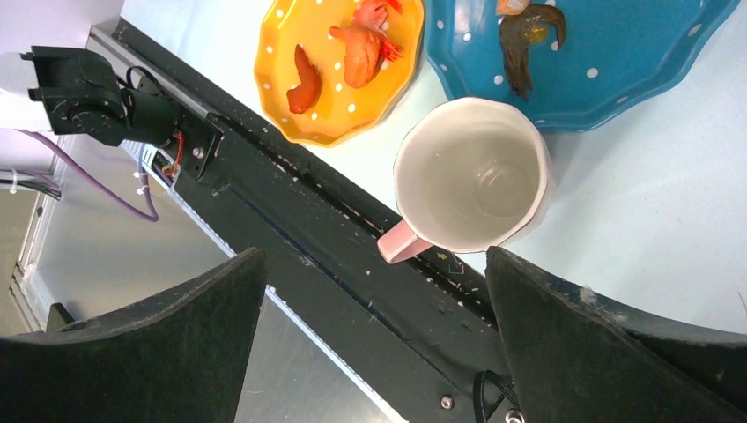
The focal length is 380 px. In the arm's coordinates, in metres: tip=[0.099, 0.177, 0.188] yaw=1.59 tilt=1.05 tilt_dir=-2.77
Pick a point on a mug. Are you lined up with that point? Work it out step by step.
Mug: at (473, 180)
Where the gripper would land if it went straight down: (437, 251)
Gap right in the picture ≈ -0.008 m (measured in the arm's xy plane; from this camera angle, the point appears right of the landing spot)
Gap up in the picture ≈ 0.051 m
Picture right, in the arm's axes = (cos(yaw), sin(yaw)) = (cos(1.59), sin(1.59)) = (-0.019, 1.000)
Picture up, in the arm's axes = (-sin(yaw), cos(yaw)) = (-1.000, -0.019)
Move = gap right × picture right + gap up × picture up = -0.008 × (-0.019, 1.000) + 0.051 × (-1.000, -0.019) = (-0.051, -0.009) m
New position = tip + move = (0.099, 0.177) + (-0.051, -0.009) = (0.048, 0.168) m
Distance to move = √((-0.051)² + (-0.009)²) = 0.052 m
Lined up (within 0.02 m)? 0.052 ≥ 0.02, so no
